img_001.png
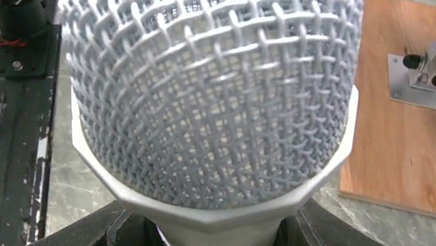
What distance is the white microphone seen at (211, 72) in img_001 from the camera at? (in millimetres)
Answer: 59
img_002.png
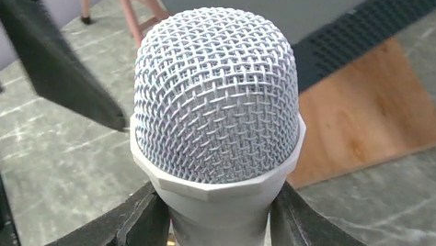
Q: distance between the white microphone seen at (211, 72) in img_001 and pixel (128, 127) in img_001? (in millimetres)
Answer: 18
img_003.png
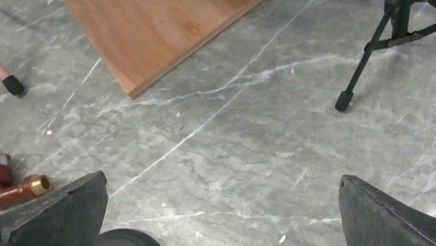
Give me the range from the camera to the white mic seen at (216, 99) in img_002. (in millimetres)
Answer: 89
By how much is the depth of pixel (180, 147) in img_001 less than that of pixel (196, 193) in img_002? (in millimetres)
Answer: 34
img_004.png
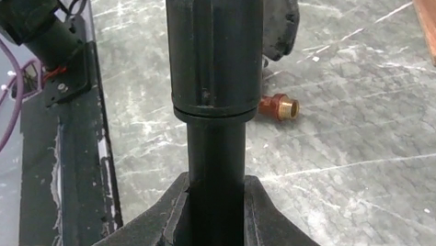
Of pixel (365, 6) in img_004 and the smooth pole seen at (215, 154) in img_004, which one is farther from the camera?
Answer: pixel (365, 6) in img_004
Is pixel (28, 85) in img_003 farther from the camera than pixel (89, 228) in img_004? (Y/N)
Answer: Y
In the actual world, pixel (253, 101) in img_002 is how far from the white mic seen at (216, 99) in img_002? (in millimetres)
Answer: 9
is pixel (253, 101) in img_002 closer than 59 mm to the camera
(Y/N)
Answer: N
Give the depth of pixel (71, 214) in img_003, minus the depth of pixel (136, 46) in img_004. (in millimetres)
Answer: -466
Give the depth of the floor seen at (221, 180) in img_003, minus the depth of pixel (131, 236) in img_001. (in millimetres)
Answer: 309
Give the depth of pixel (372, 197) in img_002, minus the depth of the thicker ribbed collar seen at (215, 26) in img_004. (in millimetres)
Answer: 372
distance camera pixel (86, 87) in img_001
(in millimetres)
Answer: 68
